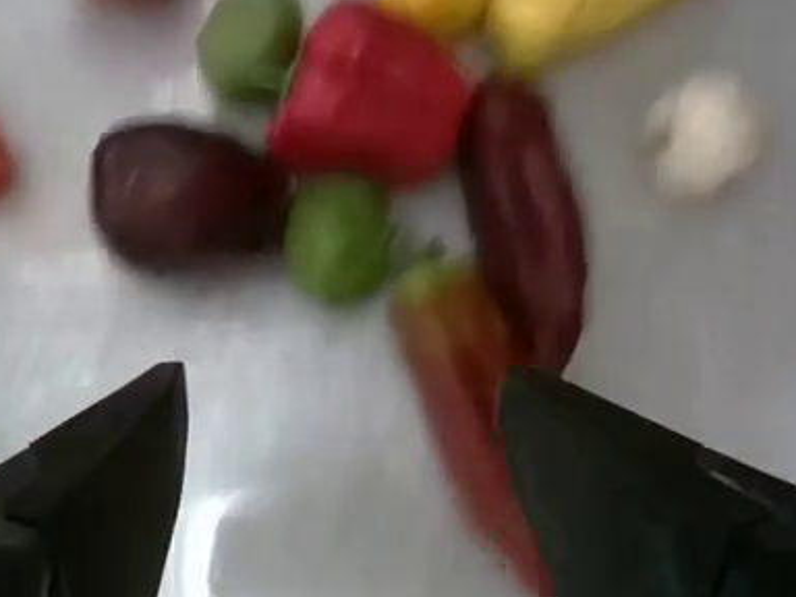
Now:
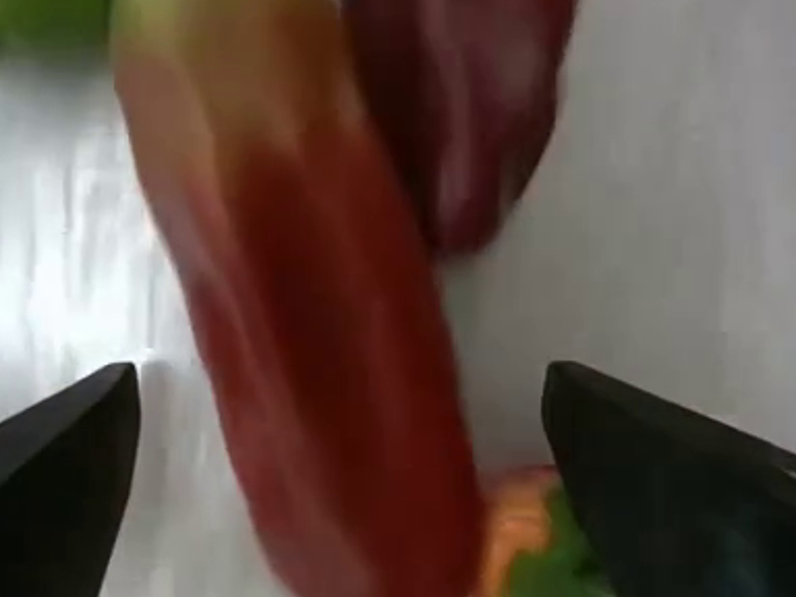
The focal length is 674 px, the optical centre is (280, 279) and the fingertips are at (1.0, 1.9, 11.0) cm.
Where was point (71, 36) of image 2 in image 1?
[366, 294]
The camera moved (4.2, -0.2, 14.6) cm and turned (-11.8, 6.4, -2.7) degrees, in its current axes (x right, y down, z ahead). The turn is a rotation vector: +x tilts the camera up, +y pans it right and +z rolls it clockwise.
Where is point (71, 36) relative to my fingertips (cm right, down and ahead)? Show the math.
Same point in image 1: (366, 294)
Lens distortion: small
Without the rotation = (366, 294) rotated by (11.8, -6.4, 2.7) degrees = (293, 156)
Shift in x = 293 - 71 = 222 px
Pixels from centre = 293 - 280 = 13 px
Depth = (focal length * move right - pixels from centre * move ahead) / shift = (674 * 4.2 - 13 * 14.6) / 222 = (2830.8 - 189.8) / 222 = 2641 / 222 = 11.9 cm
Right of the camera = (x - centre x) * depth / focal length = (71 - 280) * 11.9 / 674 = -3.7 cm
Down from the camera = (y - centre y) * depth / focal length = (36 - 279) * 11.9 / 674 = -4.3 cm
Offset = (right, down, depth) - fingertips = (-3.7, -4.3, 11.9) - (1.0, 1.9, 11.0) = (-4.7, -6.2, 0.9) cm
Would the fingertips close on that exact spot? no
